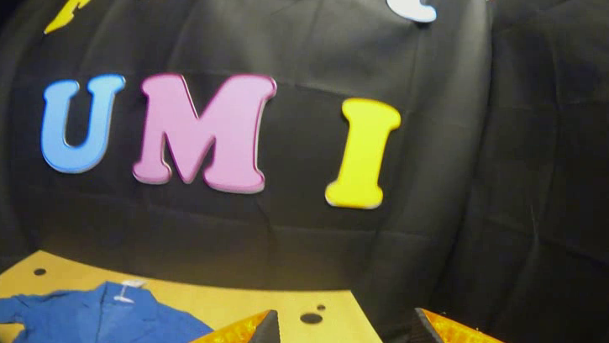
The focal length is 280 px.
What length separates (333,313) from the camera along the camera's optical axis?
0.576 metres

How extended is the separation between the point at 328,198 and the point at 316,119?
22.5 cm

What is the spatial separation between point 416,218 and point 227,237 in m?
0.519

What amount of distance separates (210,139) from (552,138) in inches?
33.44

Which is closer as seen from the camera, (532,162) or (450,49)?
(532,162)

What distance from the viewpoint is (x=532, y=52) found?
1.697ft

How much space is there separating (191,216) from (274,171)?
25.3cm

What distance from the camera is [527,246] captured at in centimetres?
46.1

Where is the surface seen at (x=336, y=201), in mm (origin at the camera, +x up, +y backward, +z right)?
(-85, -672, 80)

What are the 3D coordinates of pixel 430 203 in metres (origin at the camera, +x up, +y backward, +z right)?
(-0.099, -0.693, 0.355)

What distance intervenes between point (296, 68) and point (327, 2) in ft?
0.871

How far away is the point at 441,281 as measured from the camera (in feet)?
2.324

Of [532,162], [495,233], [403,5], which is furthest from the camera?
[403,5]

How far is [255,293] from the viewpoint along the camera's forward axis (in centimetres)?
66.2

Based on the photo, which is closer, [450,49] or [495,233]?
[495,233]

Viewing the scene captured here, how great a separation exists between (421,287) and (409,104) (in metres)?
0.644

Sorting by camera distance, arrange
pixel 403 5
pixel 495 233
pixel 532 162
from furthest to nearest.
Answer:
pixel 403 5 > pixel 495 233 > pixel 532 162

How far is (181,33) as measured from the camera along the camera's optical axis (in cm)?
58.8

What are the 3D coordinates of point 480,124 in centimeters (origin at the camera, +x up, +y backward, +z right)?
(17.9, -68.7, 52.8)

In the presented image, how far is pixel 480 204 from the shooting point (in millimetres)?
652

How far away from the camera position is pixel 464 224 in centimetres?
69.3

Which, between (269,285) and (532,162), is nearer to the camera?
(532,162)

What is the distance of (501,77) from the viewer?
2.109 ft
